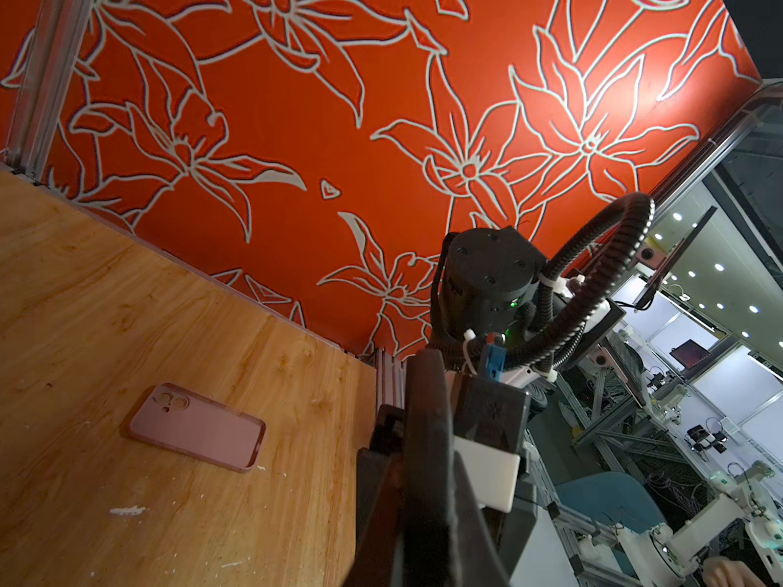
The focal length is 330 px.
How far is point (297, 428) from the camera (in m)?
0.523
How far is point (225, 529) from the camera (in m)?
0.372
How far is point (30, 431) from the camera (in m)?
0.329
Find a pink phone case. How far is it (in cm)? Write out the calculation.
Location: (197, 426)
Opposite edges: (186, 455), (204, 397)
Span in pixels = √((204 - 186)² + (455 - 397)²) = 61 px
Physical span ≈ 7.4 cm
Depth = focal length · physical span / span in pixels = 330 · 7.4 / 61 = 40.0 cm
